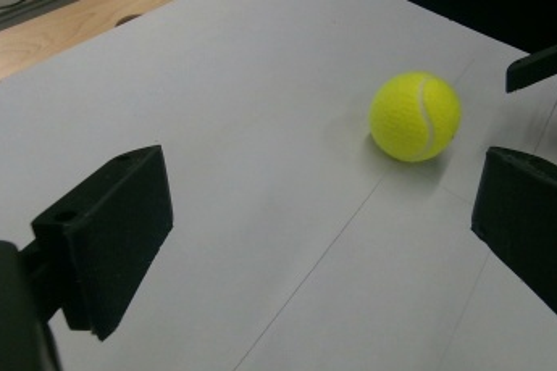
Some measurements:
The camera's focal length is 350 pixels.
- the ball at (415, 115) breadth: 6.2 centimeters.
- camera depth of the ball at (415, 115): 23.9 centimeters.
